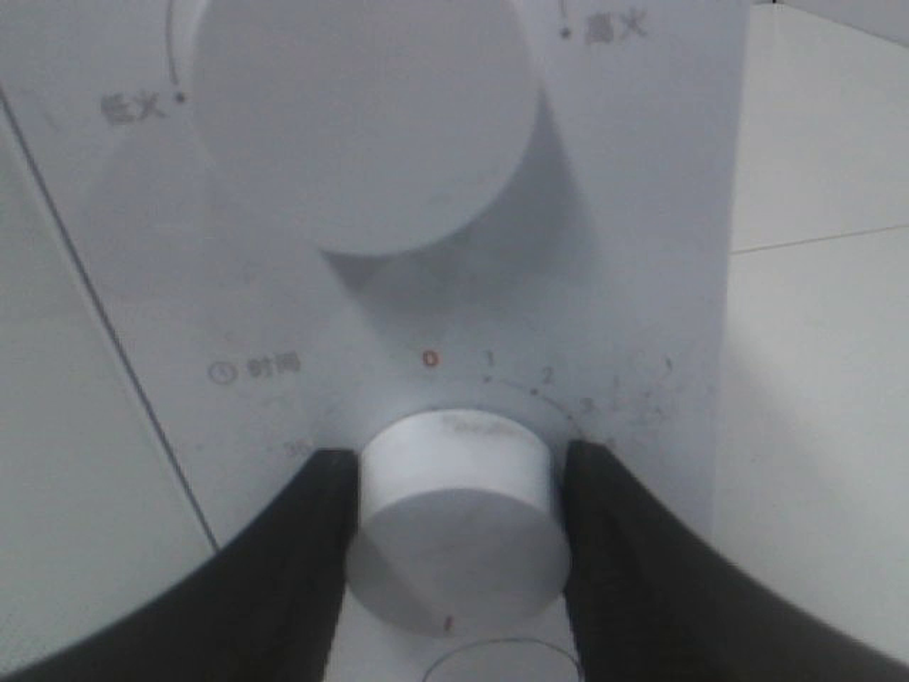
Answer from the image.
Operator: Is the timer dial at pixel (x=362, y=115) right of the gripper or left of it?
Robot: Left
